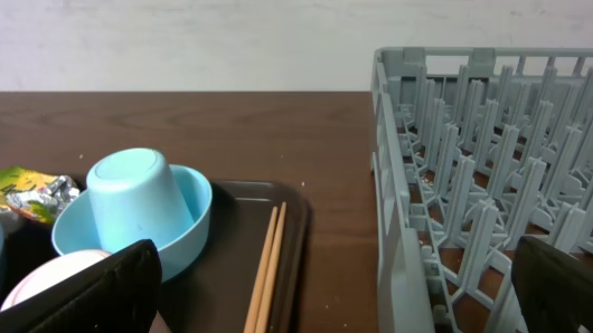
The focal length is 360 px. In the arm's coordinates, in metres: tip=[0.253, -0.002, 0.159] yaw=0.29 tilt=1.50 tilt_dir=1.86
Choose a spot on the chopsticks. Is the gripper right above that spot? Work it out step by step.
Chopsticks: at (266, 266)
Spot straight below the gripper: below the image
Gap right in the image ≈ -0.056 m
Gap up in the image ≈ 0.141 m
Image right, in the arm's axes = (cos(yaw), sin(yaw)) = (cos(0.29), sin(0.29)) = (0.958, 0.286)
Image up, in the arm's axes = (-sin(yaw), cos(yaw)) = (-0.286, 0.958)
Move = gap right * image right + gap up * image up = -0.056 * (0.958, 0.286) + 0.141 * (-0.286, 0.958) = (-0.094, 0.119) m
Goal = tip + move = (0.253, -0.002) + (-0.094, 0.119) = (0.159, 0.117) m
Length of the move = sqrt((-0.094)^2 + 0.119^2) = 0.152 m
Lined up (within 0.02 m)? 0.152 >= 0.02, so no
